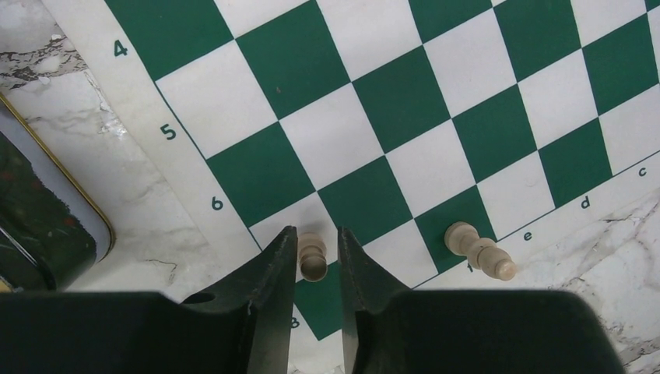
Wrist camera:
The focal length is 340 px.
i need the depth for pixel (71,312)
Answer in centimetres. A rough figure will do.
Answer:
~3 cm
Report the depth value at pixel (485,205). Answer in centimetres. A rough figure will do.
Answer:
~18 cm
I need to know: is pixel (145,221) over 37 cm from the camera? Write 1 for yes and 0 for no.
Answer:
0
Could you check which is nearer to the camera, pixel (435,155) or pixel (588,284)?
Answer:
pixel (435,155)
